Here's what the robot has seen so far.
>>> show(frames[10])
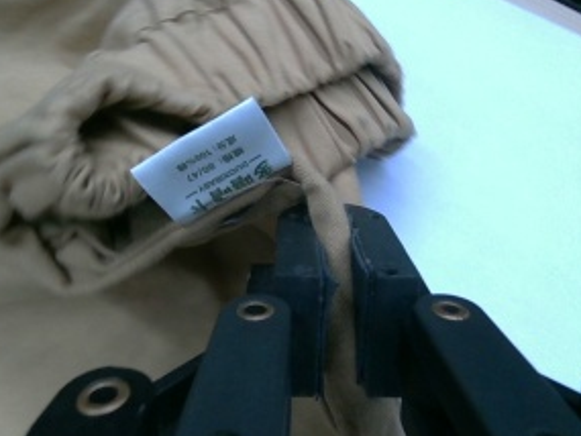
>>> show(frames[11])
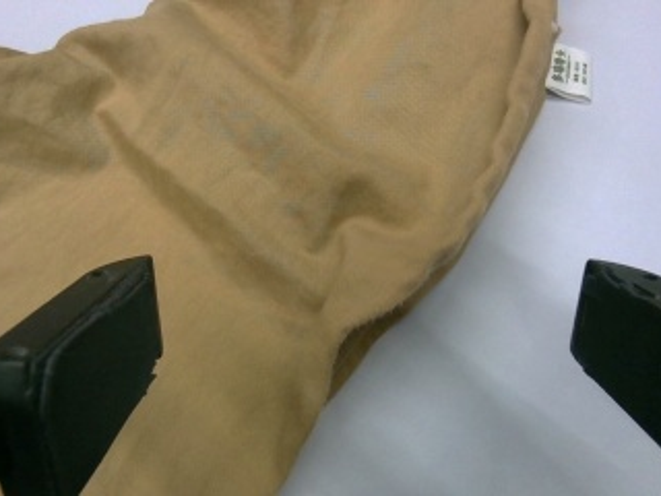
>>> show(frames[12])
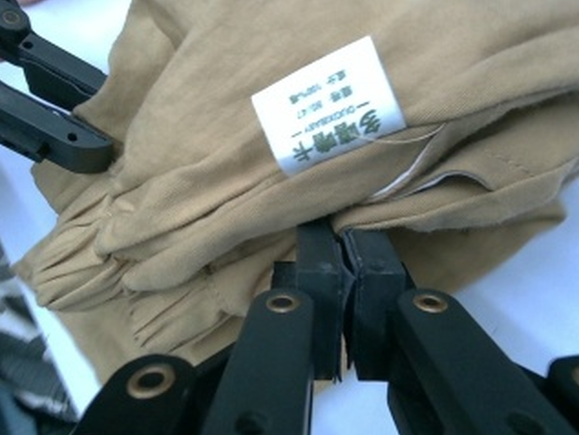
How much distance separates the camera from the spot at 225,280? 11.7 cm
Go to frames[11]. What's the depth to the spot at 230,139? 15.2 cm
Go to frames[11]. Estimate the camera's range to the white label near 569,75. 17.8 cm
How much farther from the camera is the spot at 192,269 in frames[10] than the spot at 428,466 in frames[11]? 3.3 cm
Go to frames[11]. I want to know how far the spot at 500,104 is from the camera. 15.1 cm
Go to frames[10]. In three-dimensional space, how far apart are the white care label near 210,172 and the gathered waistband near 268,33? 6.1 cm
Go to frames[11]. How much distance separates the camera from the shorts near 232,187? 14.6 cm
